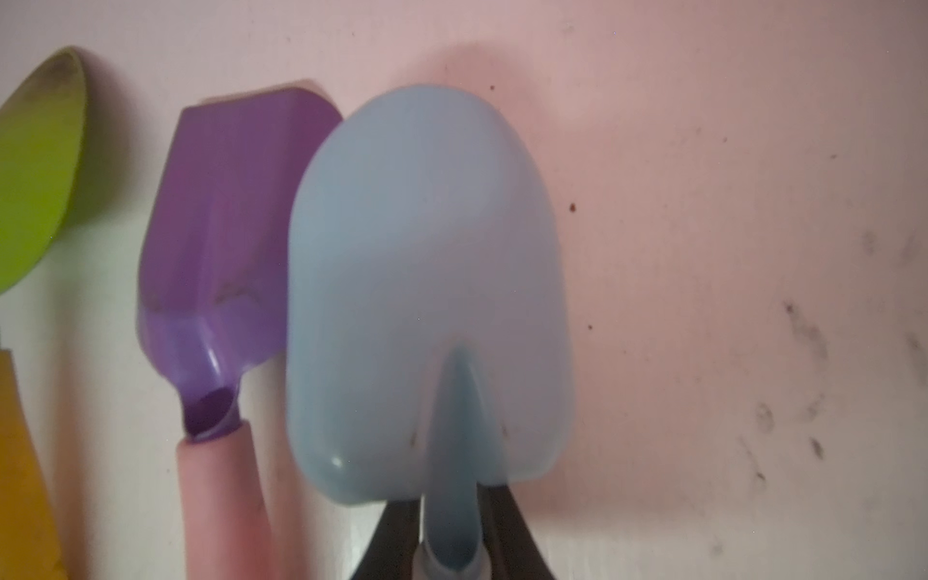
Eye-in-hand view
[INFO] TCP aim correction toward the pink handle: 2.3 in left / 0.1 in down
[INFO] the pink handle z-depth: 3.4 in
